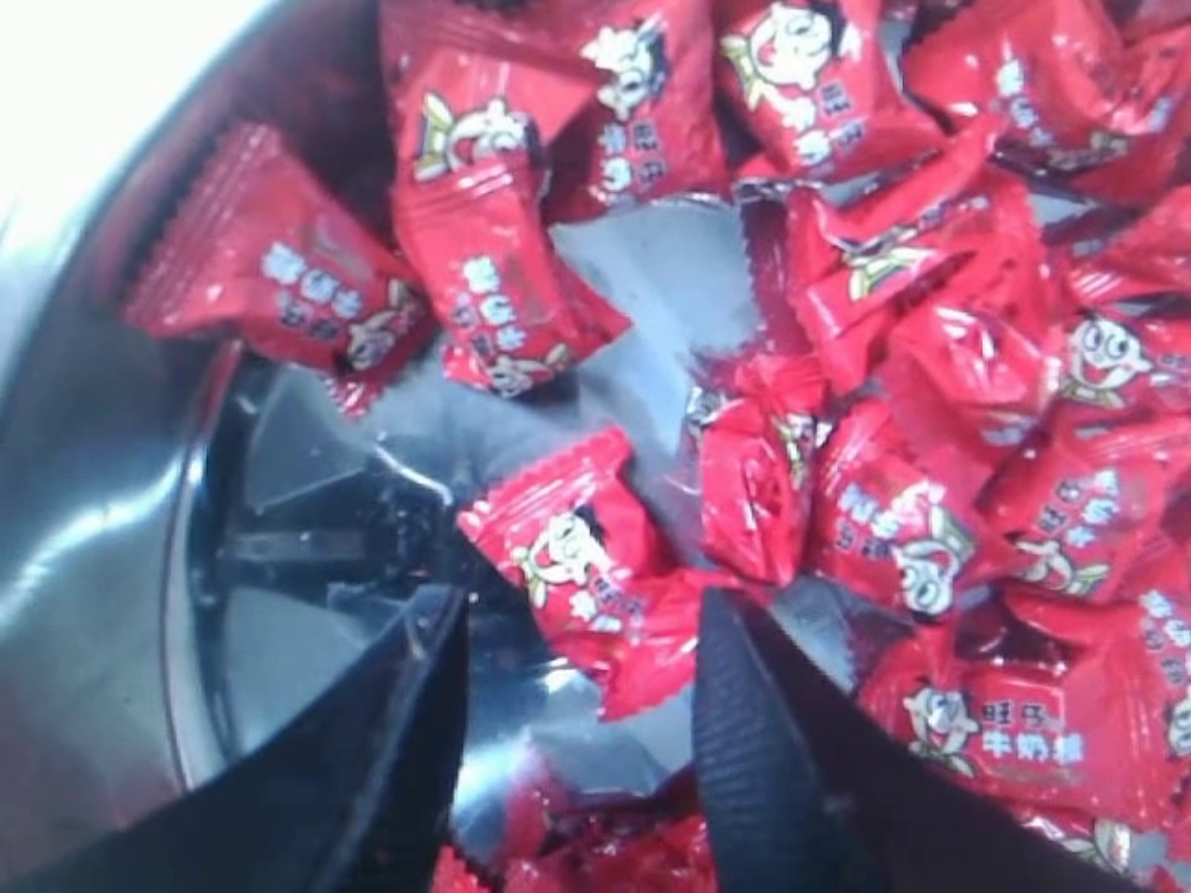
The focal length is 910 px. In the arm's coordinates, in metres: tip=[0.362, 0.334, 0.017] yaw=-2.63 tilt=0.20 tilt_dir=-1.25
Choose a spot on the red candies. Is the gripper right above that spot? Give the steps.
Red candies: at (568, 560)
Where the gripper would land: (584, 604)
Offset right in the image ≈ -0.002 m
Offset up in the image ≈ 0.006 m
Image right, in the arm's axes = (cos(yaw), sin(yaw)) = (cos(-2.63), sin(-2.63)) = (-0.872, -0.490)
Image up, in the arm's axes = (-sin(yaw), cos(yaw)) = (0.490, -0.872)
Move = offset right × image right + offset up × image up = -0.002 × (-0.872, -0.490) + 0.006 × (0.490, -0.872) = (0.005, -0.004) m
Target = tip + move = (0.362, 0.334) + (0.005, -0.004) = (0.367, 0.330) m
Length of the move = √(0.005² + (-0.004)²) = 0.006 m
Lined up (within 0.02 m)? 0.006 < 0.02, so yes
